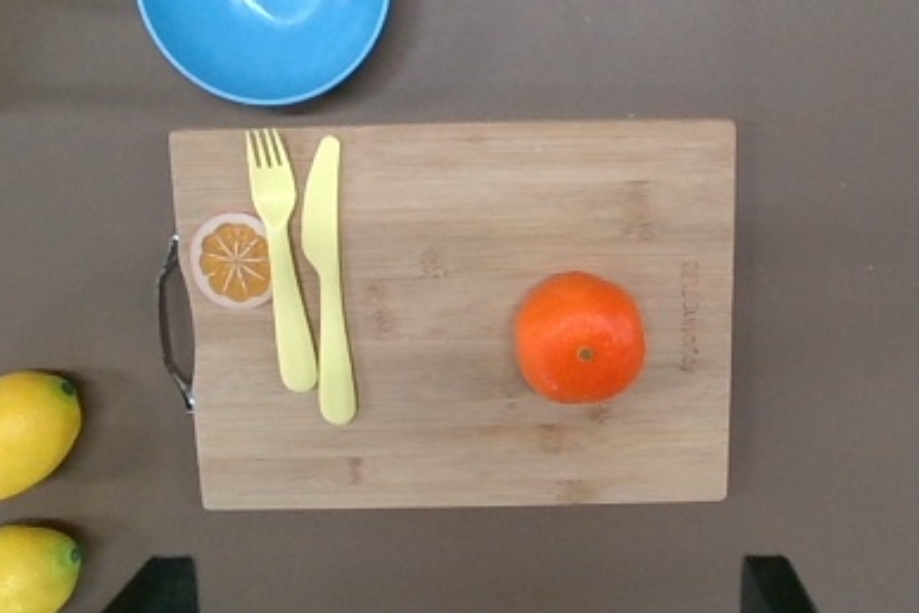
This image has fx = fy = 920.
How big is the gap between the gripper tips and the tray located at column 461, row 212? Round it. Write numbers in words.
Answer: fifteen inches
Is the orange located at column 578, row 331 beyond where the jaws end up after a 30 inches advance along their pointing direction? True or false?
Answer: false
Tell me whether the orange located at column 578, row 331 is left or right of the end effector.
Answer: right
